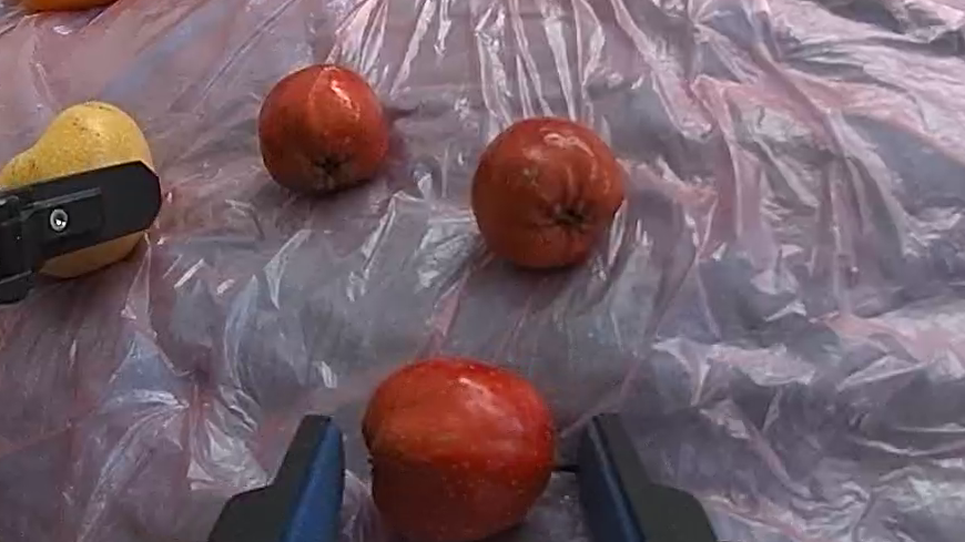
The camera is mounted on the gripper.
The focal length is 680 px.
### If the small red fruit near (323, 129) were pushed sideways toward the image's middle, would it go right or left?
Right.

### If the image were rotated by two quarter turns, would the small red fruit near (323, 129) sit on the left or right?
Right.

